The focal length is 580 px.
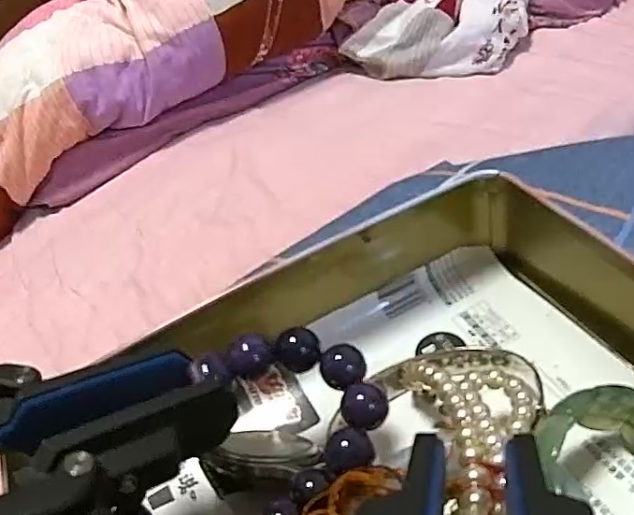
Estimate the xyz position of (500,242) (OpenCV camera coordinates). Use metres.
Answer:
(0.073, -0.006, 0.220)

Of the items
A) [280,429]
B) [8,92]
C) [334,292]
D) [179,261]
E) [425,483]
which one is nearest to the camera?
[425,483]

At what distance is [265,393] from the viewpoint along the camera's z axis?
0.632 ft

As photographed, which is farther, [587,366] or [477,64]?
[477,64]

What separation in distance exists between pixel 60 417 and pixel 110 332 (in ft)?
1.359

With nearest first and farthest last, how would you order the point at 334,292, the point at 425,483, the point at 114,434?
the point at 425,483, the point at 114,434, the point at 334,292

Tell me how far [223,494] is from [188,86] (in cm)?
70.8

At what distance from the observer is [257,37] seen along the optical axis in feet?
2.562

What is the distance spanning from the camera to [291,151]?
2.267ft

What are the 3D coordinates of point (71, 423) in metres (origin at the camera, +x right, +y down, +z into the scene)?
(-0.064, 0.039, 0.132)

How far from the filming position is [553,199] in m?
0.247

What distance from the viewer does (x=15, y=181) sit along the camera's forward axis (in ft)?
2.442

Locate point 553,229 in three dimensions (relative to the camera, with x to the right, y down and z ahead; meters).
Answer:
(0.079, -0.010, 0.183)

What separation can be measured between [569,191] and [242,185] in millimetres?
459

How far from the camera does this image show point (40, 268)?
664 mm

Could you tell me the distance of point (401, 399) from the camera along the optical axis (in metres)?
0.181

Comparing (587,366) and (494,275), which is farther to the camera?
(494,275)

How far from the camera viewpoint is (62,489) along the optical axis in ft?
0.322

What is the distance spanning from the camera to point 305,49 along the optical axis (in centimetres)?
85.6

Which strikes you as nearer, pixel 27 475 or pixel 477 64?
pixel 27 475

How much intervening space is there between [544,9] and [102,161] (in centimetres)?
73.7

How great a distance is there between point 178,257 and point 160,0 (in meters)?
0.410

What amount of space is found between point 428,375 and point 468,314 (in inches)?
1.53
